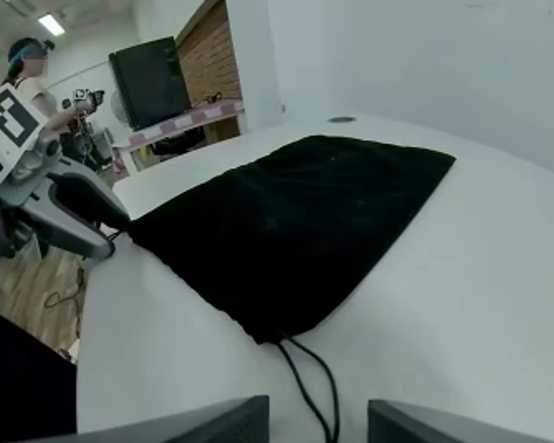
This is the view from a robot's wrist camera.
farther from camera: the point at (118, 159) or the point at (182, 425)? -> the point at (118, 159)
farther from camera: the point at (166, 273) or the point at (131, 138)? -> the point at (131, 138)
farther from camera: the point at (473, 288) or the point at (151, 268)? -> the point at (151, 268)
